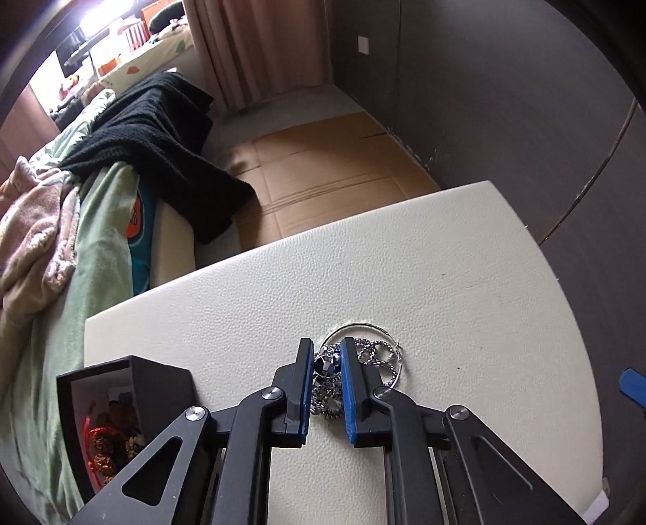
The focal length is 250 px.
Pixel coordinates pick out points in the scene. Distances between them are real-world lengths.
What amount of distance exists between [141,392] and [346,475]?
0.391 ft

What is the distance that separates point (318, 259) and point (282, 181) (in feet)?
2.417

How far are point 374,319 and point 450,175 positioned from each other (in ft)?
2.371

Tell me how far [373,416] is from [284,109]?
4.496 ft

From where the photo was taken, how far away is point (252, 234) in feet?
2.376

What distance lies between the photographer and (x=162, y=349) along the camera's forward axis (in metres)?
0.150

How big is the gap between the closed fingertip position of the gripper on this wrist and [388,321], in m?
0.044

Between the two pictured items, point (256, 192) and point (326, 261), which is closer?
point (326, 261)

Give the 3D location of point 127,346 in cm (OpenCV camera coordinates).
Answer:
(-16.3, 5.4, 15.2)

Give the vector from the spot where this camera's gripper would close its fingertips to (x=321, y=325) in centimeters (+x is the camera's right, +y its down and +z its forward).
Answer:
(-0.2, -0.8, 2.0)

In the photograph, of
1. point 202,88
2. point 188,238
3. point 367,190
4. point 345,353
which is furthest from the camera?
point 202,88

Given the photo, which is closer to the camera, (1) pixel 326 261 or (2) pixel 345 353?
(2) pixel 345 353

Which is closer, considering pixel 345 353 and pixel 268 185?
pixel 345 353

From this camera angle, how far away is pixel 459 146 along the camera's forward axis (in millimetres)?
557

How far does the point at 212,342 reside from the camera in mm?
151

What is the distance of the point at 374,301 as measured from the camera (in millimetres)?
153

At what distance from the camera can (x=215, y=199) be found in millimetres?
620

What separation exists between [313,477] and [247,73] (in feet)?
4.720

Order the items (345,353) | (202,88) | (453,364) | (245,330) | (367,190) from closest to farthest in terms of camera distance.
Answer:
(345,353) → (453,364) → (245,330) → (367,190) → (202,88)

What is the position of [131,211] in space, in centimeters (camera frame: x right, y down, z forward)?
(-33.8, -12.1, 32.5)

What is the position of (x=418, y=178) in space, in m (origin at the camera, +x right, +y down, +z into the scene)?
(0.323, -0.355, 0.765)

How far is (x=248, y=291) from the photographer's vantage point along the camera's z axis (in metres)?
0.164

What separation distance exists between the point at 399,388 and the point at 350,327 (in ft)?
0.156

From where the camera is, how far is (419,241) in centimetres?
16.7

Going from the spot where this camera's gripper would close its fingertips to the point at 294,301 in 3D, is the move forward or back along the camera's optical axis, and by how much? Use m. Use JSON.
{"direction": "forward", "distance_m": 0.028}

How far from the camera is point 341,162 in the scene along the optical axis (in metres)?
0.825

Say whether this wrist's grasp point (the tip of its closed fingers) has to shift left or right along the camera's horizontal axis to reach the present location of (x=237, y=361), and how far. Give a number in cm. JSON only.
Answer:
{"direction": "left", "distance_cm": 5.5}
